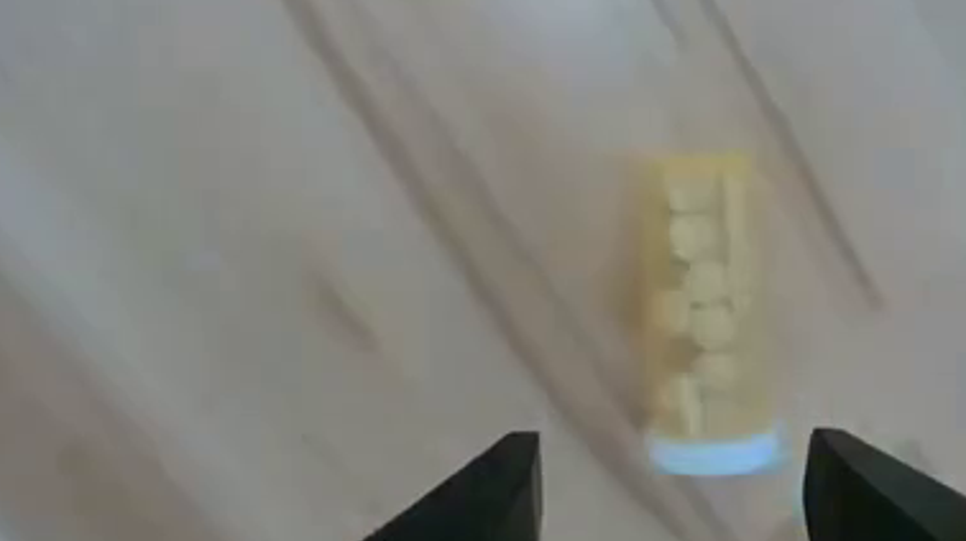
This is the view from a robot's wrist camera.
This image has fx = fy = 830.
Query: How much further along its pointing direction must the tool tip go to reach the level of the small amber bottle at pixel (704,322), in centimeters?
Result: 7.2 centimeters
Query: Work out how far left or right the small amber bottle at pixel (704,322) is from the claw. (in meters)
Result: Right: 0.012 meters
